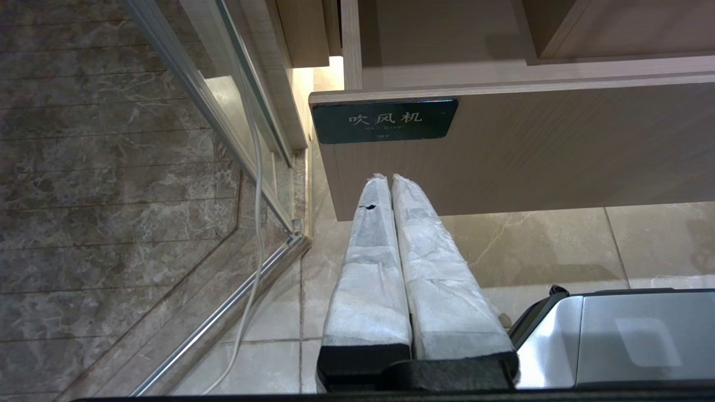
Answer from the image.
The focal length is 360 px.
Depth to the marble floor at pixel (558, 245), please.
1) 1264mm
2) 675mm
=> 2)
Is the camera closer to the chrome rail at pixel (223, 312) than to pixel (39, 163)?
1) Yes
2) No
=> 1)
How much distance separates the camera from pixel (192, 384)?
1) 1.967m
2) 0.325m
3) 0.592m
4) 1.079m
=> 3)
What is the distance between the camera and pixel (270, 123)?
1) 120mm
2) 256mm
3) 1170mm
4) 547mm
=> 4)
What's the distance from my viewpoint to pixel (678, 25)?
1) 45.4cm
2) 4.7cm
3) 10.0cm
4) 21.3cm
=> 1)
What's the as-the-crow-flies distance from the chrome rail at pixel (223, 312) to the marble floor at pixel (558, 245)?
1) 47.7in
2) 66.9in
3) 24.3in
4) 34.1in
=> 3)
